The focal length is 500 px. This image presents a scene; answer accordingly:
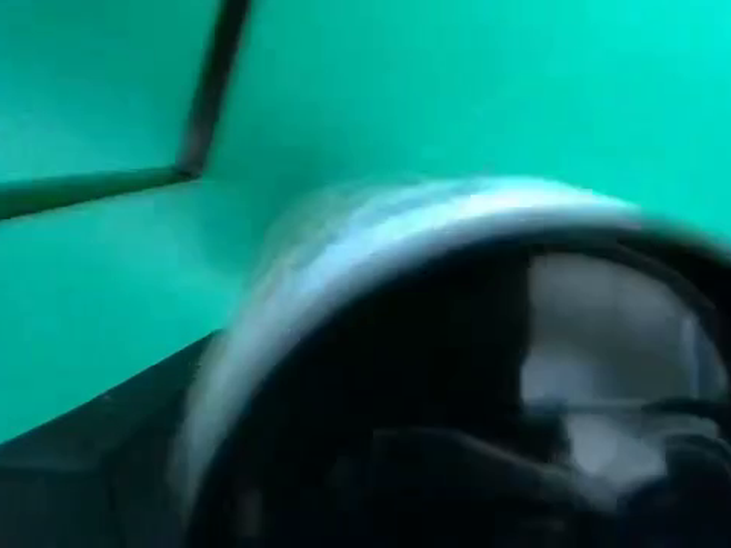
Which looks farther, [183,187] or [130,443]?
[183,187]

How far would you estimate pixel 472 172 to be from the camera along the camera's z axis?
188 mm

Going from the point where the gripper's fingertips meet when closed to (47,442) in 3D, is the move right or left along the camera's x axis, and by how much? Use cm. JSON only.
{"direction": "left", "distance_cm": 4.5}

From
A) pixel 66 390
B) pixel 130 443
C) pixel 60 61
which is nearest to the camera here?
pixel 130 443

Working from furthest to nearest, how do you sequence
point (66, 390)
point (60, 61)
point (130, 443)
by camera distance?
point (66, 390)
point (60, 61)
point (130, 443)

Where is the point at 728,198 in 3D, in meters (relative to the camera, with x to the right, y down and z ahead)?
(0.141, -0.029, 0.195)

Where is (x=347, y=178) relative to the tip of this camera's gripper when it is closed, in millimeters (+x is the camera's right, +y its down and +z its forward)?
(-13, -53, 76)

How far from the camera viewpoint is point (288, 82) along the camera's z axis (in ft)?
0.58

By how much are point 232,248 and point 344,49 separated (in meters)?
0.09

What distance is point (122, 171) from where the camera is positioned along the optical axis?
181mm

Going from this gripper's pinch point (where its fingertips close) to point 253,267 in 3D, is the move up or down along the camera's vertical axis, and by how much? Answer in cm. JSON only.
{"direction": "up", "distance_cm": 2.0}

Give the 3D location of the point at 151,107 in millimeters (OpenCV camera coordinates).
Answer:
(-78, -61, 177)

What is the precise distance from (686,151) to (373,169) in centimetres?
11.9

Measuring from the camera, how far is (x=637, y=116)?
0.19m

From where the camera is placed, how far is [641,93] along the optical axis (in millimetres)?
183

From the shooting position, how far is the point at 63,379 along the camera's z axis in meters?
0.20

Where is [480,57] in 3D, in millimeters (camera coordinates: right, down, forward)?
(41, -78, 178)

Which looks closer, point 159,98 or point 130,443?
point 130,443

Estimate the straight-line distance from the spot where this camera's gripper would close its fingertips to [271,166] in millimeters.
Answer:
102

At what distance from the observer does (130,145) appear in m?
0.18

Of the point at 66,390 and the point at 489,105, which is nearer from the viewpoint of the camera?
the point at 489,105

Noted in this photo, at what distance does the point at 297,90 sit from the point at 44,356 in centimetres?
15.0

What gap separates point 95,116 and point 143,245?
5.0 cm

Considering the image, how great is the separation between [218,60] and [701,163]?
18.5cm

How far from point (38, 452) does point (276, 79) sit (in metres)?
0.15

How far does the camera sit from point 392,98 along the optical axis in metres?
0.18

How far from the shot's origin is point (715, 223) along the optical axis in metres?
0.20
